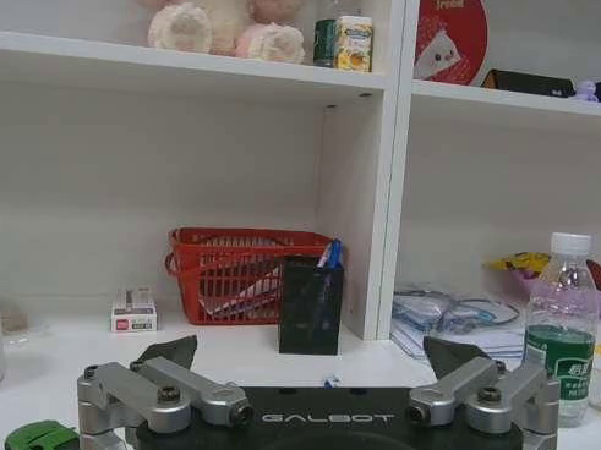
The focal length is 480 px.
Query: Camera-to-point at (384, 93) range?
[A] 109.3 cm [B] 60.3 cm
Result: [B] 60.3 cm
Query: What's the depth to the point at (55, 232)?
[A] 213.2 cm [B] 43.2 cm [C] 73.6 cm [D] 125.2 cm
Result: [C] 73.6 cm
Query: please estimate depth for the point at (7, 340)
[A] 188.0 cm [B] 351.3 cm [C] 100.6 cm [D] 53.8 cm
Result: [D] 53.8 cm
